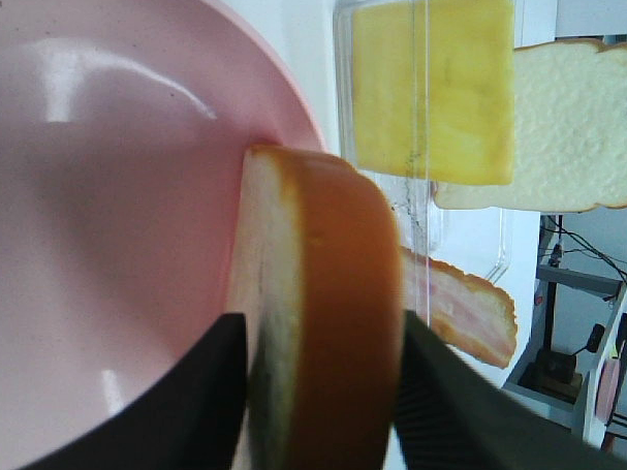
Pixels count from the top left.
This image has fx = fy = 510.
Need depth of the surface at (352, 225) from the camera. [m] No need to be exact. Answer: 0.09 m.
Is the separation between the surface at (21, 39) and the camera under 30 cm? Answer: Yes.
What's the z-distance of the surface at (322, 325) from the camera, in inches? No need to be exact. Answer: 3 in.
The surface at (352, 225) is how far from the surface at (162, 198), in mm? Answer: 111 mm.
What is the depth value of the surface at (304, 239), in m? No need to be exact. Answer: 0.09 m.
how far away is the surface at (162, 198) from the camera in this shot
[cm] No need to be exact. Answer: 18 cm.
